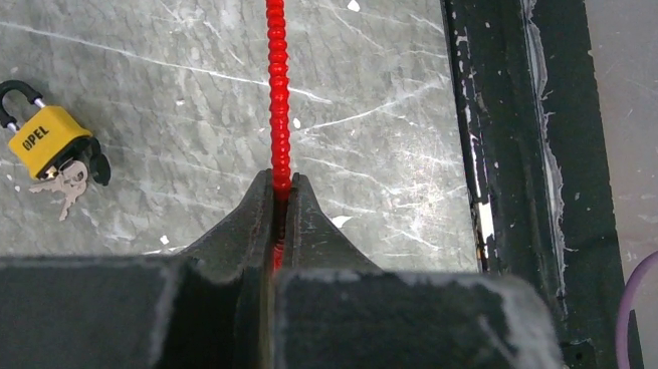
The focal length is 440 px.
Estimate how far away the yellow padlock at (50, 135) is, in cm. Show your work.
Real span ≈ 4.8 cm
Edge pixels: (26, 165), (69, 114)
Span in the image = √((69 - 26)² + (165 - 114)²) = 67 px
Distance = focal length × real span / span in the image = 440 × 4.8 / 67 = 31.5 cm
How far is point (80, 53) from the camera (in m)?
0.342
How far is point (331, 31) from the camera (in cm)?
35.5
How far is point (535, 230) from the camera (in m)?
0.371
